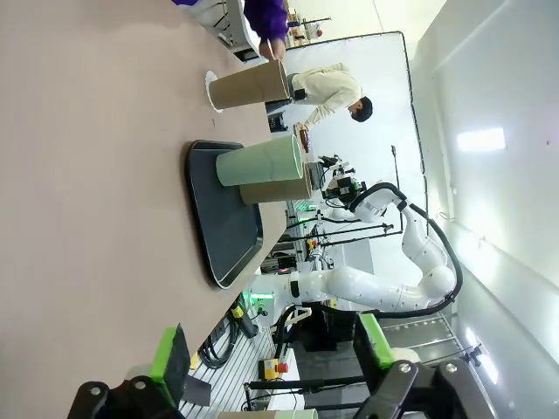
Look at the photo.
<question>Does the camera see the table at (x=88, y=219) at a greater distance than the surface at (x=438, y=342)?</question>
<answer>no</answer>
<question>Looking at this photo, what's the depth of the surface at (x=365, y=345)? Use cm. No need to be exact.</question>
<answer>about 11 cm</answer>
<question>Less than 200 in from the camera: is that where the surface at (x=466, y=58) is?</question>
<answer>yes</answer>
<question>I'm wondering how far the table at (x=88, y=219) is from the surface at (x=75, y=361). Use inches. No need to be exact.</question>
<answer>about 5 in</answer>
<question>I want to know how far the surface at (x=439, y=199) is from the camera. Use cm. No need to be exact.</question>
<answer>about 409 cm</answer>
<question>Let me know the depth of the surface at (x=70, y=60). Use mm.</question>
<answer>about 245 mm</answer>
